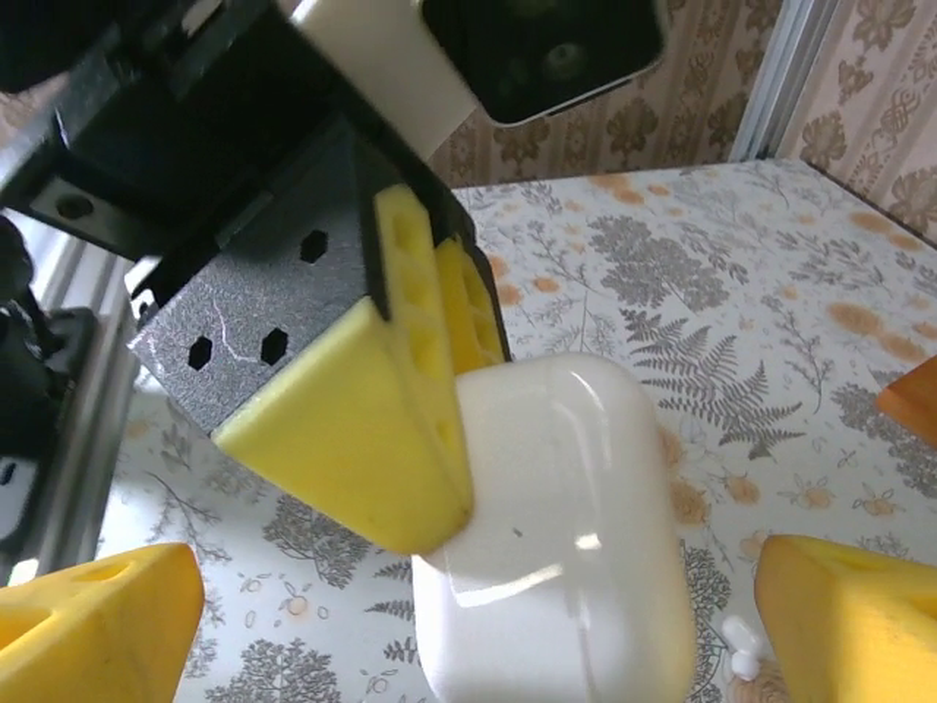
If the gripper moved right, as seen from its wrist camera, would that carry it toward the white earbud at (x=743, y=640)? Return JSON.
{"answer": "yes"}
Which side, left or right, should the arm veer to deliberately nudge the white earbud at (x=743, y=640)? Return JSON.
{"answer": "right"}
